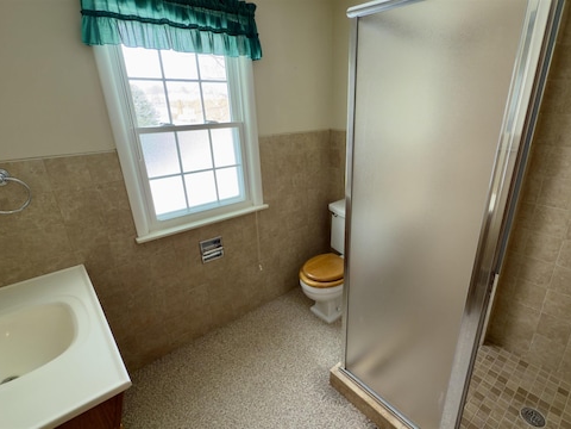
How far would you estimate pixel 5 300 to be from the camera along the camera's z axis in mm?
1352

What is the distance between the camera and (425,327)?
106 centimetres

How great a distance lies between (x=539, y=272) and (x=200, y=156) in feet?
6.85

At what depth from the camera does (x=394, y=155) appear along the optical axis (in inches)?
39.3

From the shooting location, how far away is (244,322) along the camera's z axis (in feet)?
7.39

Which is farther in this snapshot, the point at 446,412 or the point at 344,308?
the point at 344,308

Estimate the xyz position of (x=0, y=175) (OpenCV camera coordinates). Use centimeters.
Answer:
(-114, -16, 132)

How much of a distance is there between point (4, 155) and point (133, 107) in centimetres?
54

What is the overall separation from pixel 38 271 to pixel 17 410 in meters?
0.80

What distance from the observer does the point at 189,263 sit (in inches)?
76.1

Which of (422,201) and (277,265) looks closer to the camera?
(422,201)

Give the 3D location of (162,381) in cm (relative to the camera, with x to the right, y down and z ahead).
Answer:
(-71, 99, 182)

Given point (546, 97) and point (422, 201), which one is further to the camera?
point (546, 97)

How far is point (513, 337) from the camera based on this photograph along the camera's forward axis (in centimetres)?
167

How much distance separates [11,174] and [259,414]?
1593 millimetres

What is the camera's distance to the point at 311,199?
2386mm

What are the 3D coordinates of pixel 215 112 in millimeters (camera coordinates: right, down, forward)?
(-410, -627, 1853)

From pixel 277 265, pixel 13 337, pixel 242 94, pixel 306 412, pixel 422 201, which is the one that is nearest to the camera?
pixel 422 201

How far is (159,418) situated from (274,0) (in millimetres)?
2449

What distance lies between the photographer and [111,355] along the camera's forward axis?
3.30 feet

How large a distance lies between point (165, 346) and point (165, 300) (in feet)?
1.10

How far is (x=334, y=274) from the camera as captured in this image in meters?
2.03

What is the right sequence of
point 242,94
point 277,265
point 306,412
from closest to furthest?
point 306,412 → point 242,94 → point 277,265
